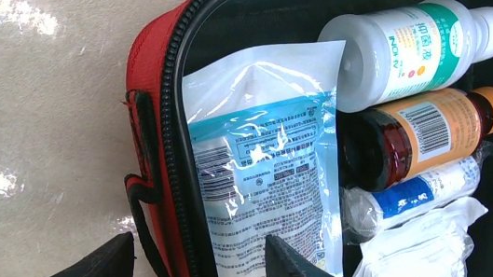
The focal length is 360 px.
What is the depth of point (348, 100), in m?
0.18
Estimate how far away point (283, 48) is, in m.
0.17
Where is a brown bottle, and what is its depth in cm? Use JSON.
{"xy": [397, 140], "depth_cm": 17.8}
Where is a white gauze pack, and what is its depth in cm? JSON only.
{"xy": [259, 105], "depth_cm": 17.2}
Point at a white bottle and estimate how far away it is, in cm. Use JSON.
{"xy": [405, 51], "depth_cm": 16.2}
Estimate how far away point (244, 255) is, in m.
0.19
